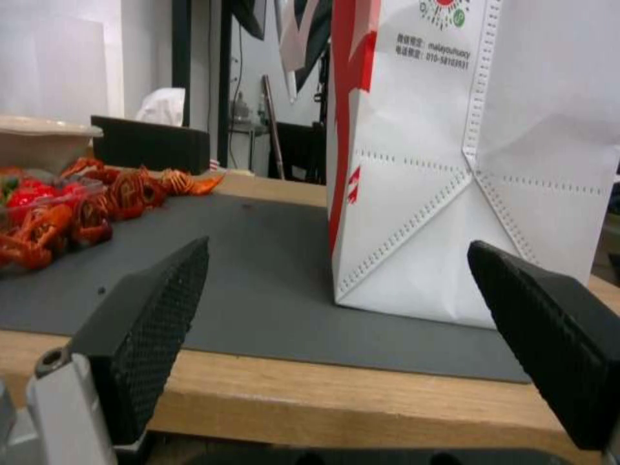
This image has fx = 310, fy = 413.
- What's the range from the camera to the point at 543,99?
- 22.9 centimetres
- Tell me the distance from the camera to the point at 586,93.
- 22.5 centimetres
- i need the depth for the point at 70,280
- 24.9 centimetres
